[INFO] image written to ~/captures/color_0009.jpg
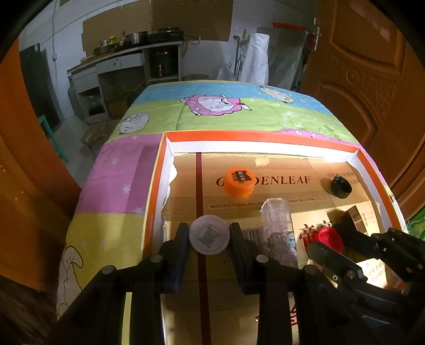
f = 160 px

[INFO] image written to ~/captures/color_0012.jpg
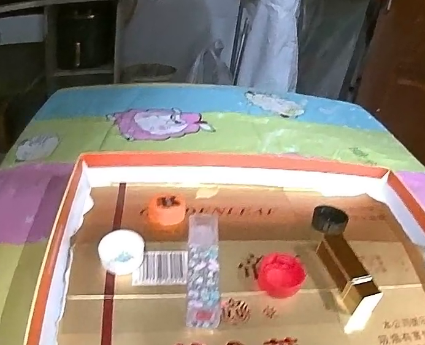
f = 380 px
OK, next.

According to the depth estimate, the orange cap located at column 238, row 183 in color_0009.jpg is fifteen centimetres from the camera.
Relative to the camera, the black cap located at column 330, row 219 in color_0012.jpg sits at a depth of thirty centimetres.
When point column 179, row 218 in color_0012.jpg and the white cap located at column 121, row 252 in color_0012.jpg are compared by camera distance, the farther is point column 179, row 218 in color_0012.jpg.
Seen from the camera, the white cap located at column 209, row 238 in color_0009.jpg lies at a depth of eleven centimetres.
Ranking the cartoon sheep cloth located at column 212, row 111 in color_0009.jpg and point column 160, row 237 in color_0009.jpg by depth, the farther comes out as the cartoon sheep cloth located at column 212, row 111 in color_0009.jpg.
